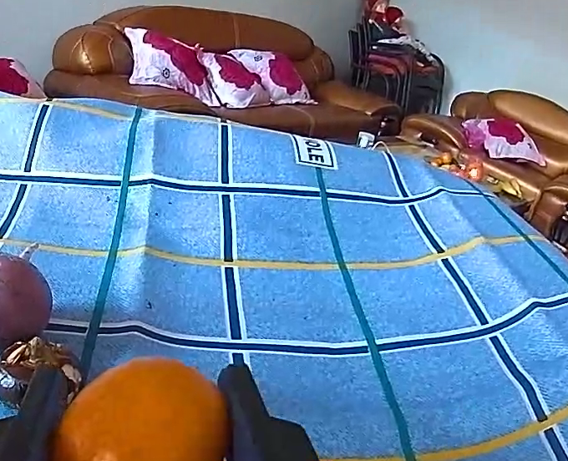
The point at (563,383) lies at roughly 241 mm from the camera.
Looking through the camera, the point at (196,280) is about 312 mm away.
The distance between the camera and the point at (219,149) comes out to 416 mm.
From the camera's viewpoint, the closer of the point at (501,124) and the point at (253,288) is the point at (253,288).
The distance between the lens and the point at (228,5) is 3218 mm.
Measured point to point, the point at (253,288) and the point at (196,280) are 36 mm apart.
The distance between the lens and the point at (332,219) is 393 mm.
